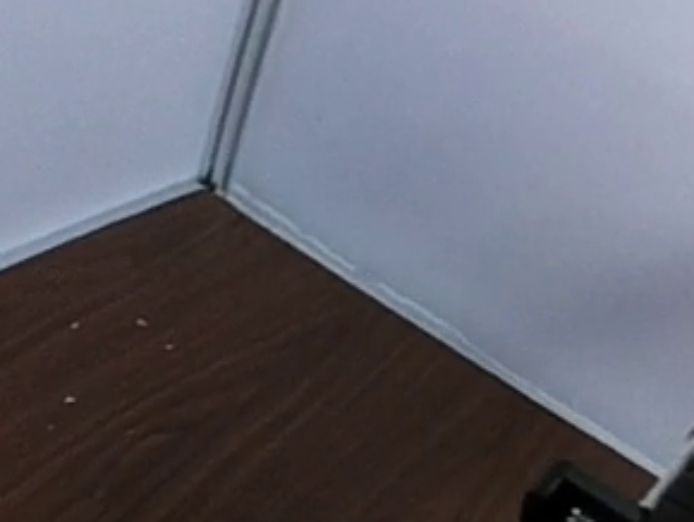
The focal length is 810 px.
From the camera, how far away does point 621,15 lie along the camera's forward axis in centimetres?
64.9

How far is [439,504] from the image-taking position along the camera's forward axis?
1.959ft

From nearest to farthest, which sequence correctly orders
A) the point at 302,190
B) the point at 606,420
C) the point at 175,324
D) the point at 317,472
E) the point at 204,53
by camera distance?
1. the point at 317,472
2. the point at 175,324
3. the point at 606,420
4. the point at 204,53
5. the point at 302,190

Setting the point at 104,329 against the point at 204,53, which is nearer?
the point at 104,329

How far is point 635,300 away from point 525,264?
0.114 meters

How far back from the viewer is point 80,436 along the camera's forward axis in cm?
55.7

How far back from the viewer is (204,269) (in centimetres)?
76.8

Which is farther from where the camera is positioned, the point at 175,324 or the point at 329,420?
the point at 175,324

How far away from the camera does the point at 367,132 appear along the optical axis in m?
0.828

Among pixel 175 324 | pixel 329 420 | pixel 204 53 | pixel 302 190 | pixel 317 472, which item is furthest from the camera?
pixel 302 190

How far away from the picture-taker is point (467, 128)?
2.500 feet

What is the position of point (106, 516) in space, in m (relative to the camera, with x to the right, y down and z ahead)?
(-0.166, 0.164, 0.507)

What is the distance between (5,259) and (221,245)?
0.717 feet

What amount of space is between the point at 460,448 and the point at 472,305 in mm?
196

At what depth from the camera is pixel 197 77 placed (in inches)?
32.90

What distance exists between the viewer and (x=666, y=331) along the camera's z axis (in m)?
0.705

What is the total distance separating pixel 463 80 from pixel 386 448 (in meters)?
0.352

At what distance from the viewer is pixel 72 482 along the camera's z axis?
1.713ft

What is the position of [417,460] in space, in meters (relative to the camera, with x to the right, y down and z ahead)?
(0.055, 0.160, 0.632)

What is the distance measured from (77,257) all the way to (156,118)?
171 millimetres

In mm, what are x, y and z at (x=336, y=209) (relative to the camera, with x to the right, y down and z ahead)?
(-12, -56, 878)

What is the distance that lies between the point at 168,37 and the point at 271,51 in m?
0.140
